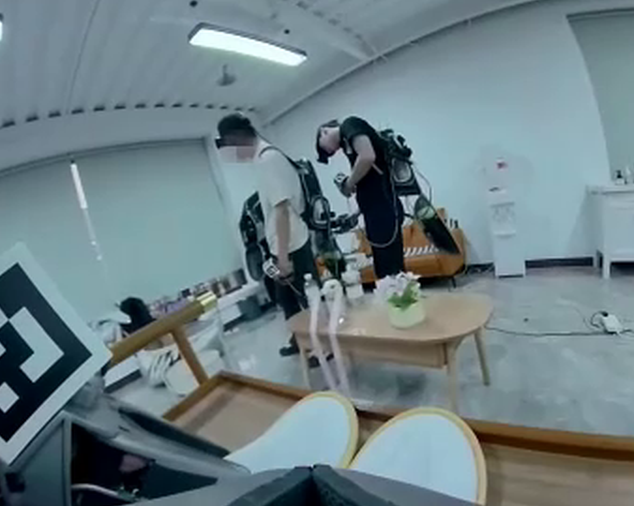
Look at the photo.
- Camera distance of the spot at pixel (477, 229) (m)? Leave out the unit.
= 2.95
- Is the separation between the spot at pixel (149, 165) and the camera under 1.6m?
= Nope
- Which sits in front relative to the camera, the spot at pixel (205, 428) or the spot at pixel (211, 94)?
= spot at pixel (205, 428)
